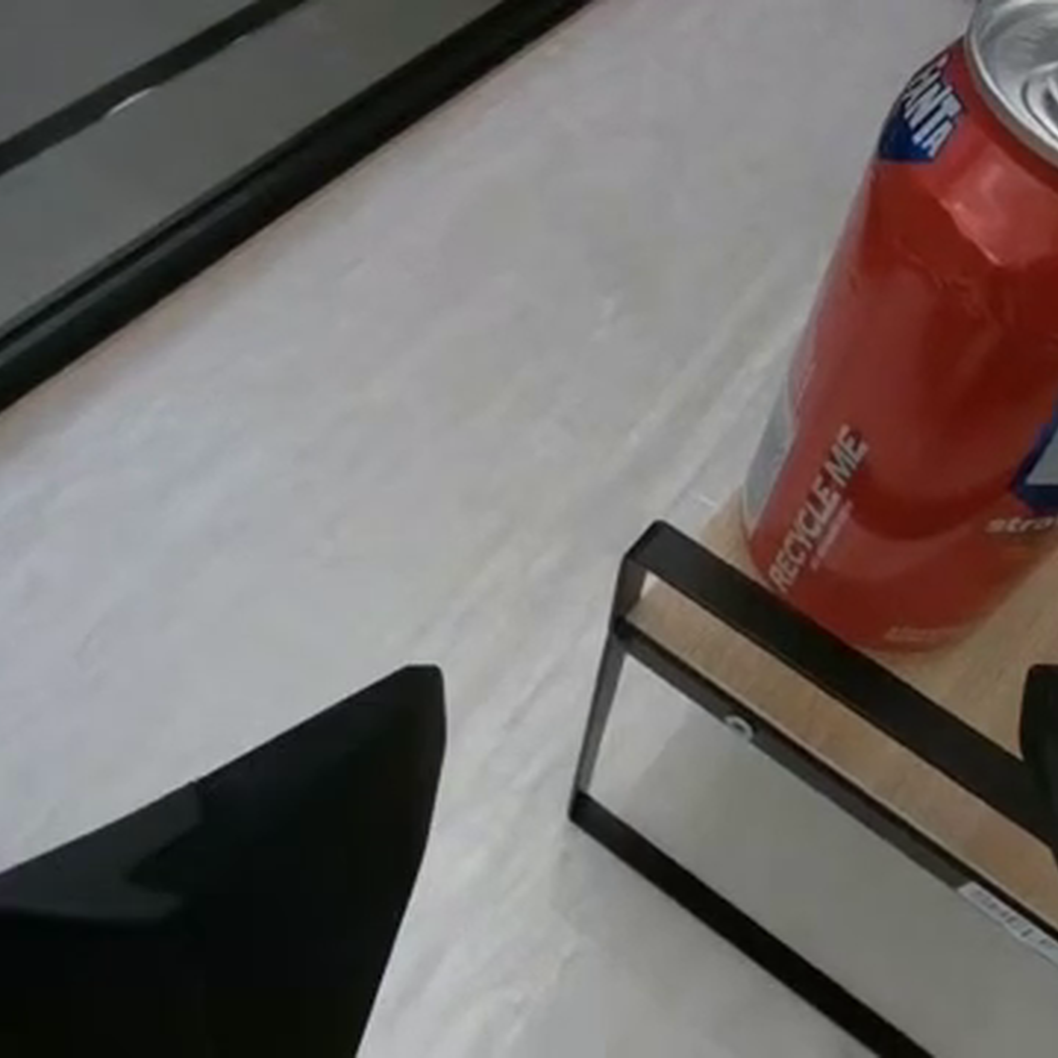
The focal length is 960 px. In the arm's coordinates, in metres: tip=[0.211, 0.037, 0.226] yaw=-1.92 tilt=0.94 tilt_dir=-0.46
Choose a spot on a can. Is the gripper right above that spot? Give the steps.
Can: at (1027, 324)
Spot straight below the gripper: (562, 994)
Error right in the image ≈ 0.039 m
Error up in the image ≈ 0.049 m
Image right, in the arm's axes = (cos(yaw), sin(yaw)) = (cos(-1.92), sin(-1.92)) = (-0.342, -0.940)
Image up, in the arm's axes = (-sin(yaw), cos(yaw)) = (0.940, -0.342)
Move = error right × image right + error up × image up = 0.039 × (-0.342, -0.940) + 0.049 × (0.940, -0.342) = (0.033, -0.053) m
Goal = tip + move = (0.211, 0.037) + (0.033, -0.053) = (0.244, -0.016) m
Length of the move = √(0.033² + (-0.053)²) = 0.062 m
Lined up (within 0.02 m)? 0.062 ≥ 0.02, so no
